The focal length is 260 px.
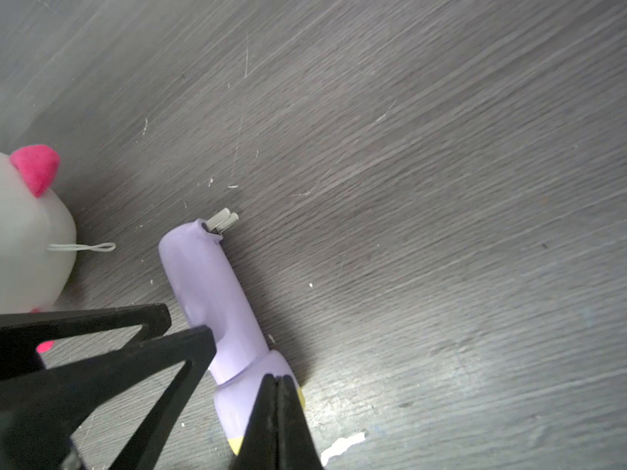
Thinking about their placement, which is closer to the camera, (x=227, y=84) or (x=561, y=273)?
(x=561, y=273)

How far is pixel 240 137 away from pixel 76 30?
7.58 inches

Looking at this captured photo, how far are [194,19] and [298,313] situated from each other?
20.6cm

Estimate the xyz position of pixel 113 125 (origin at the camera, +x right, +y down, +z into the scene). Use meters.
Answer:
(-0.164, -0.084, 0.198)

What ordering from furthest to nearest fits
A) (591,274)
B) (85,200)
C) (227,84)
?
1. (85,200)
2. (227,84)
3. (591,274)

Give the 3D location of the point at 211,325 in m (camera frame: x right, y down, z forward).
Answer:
(-0.056, 0.046, 0.138)

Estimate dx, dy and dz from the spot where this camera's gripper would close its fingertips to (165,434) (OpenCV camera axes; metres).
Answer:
(-0.047, 0.022, 0.002)

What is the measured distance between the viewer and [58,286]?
0.176 meters

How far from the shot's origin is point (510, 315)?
0.466ft

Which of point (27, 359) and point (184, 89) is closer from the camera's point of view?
point (27, 359)

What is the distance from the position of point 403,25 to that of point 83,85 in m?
0.253

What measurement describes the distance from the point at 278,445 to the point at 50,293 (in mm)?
207

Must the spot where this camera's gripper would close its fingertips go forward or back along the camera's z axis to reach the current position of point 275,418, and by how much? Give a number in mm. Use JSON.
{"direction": "back", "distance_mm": 19}

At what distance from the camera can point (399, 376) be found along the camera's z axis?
0.153m

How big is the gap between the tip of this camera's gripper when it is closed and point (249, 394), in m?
0.051

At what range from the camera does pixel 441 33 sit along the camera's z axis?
148 mm

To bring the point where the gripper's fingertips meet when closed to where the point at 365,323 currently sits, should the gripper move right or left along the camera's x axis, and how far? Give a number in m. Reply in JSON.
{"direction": "right", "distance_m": 0.039}

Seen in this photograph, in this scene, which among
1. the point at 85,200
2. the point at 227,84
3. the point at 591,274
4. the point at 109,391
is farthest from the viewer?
the point at 85,200

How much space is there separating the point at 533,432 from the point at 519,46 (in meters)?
0.175

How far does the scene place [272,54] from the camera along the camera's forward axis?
0.168m

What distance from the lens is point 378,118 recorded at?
15.5 cm

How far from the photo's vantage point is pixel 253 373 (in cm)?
13.7

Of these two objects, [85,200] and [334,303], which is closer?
[334,303]

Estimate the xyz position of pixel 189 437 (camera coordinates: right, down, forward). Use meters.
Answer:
(-0.092, 0.139, 0.183)

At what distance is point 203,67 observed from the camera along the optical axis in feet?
0.589

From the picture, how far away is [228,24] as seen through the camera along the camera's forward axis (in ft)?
0.574

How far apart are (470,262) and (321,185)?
88 mm
